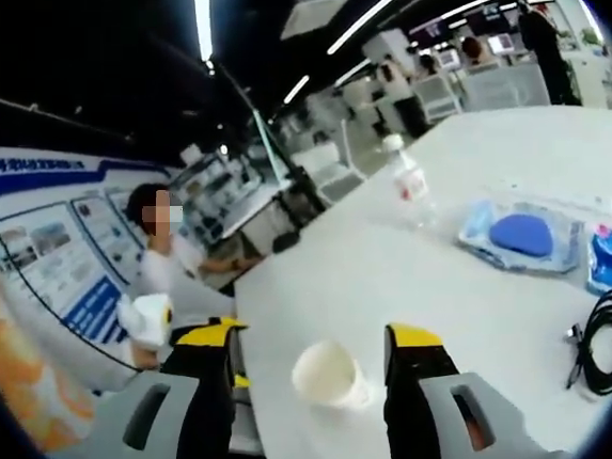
Prompt: Which is closer: the spot at (x=304, y=274), the cup at (x=330, y=376)?
Response: The cup at (x=330, y=376).

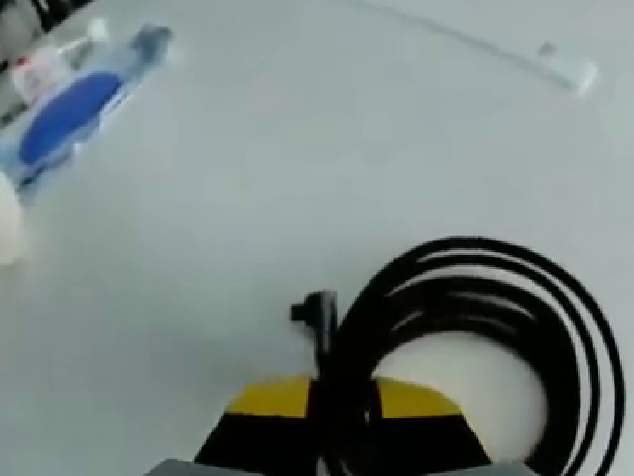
Prompt: Which is closer: the spot at (x=388, y=288), the thin white strip at (x=451, y=33)?
Response: The spot at (x=388, y=288).

